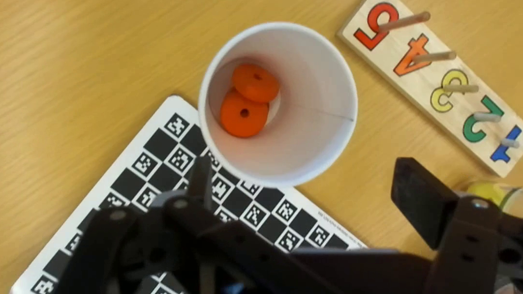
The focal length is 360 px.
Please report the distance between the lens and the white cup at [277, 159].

Close to 22.9cm.

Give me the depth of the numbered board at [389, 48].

The camera is 29.9cm from the numbered board at [389, 48].

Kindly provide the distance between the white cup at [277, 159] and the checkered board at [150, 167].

It's about 10.9cm.

